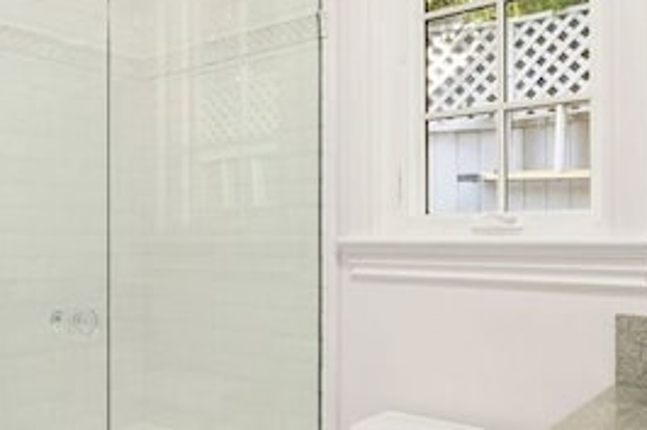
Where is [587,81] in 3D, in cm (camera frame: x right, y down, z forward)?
(63, -32, 164)

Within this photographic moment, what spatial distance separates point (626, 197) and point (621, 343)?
32 cm

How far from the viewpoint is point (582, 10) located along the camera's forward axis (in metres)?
1.67

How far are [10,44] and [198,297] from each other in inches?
36.4

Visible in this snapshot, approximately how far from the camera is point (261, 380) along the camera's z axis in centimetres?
202

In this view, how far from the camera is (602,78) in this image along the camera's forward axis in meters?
1.56

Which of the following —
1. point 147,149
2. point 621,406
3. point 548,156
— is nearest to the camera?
point 621,406

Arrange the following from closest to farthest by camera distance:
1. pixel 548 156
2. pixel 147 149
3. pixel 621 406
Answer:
pixel 621 406 → pixel 548 156 → pixel 147 149

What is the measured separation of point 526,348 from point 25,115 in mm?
1518

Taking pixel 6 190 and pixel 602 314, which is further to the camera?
pixel 6 190

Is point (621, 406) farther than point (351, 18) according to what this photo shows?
No

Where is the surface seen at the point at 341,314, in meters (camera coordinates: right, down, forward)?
(0.05, 0.30, 1.94)

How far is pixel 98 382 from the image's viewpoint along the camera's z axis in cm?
189

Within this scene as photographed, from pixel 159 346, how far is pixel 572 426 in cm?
137

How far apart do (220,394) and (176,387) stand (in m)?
0.16

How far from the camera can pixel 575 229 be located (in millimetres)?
1598

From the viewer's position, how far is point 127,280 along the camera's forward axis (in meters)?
2.02

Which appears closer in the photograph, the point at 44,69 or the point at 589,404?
the point at 589,404

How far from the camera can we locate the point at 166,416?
2098 millimetres

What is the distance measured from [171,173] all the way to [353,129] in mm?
603

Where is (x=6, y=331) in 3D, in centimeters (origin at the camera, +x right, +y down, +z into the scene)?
(-91, 34, 187)

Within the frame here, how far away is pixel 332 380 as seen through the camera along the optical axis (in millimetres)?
1947

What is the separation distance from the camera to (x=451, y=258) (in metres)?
1.72
